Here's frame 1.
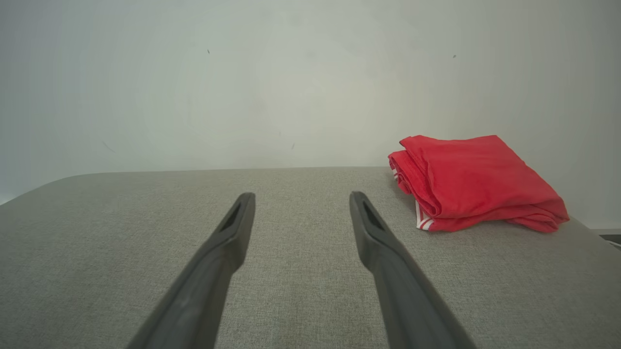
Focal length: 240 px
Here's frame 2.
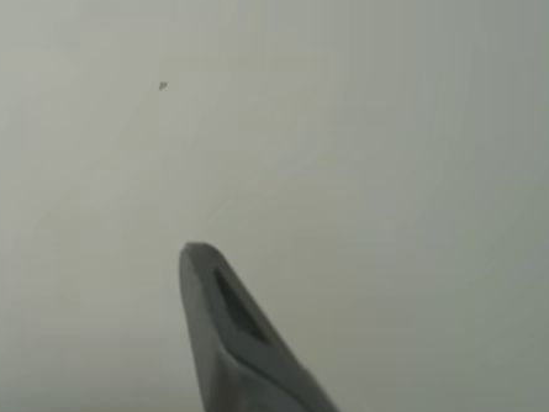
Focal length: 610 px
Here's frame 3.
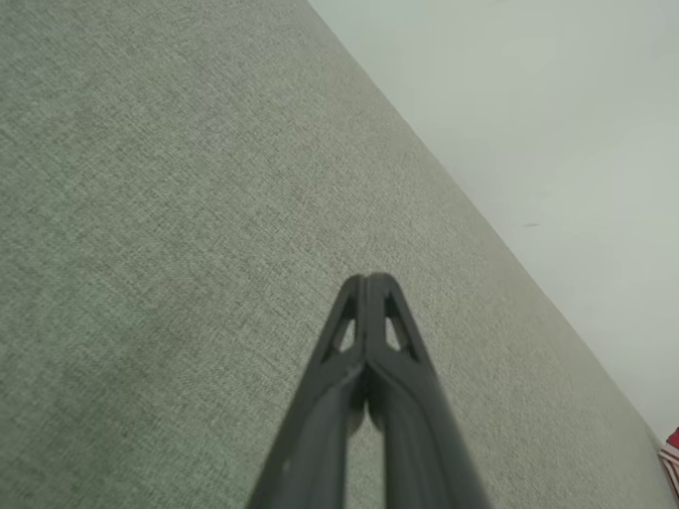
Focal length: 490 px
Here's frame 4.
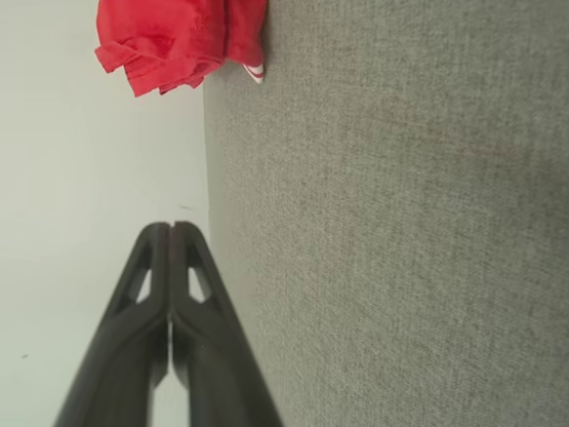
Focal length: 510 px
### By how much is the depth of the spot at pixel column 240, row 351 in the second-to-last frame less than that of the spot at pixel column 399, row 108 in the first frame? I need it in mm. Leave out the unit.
389

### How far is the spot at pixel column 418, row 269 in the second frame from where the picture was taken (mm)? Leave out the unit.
553

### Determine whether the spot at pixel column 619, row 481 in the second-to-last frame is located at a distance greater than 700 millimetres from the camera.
no

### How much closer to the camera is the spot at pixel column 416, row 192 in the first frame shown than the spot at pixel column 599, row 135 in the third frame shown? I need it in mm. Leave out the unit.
278

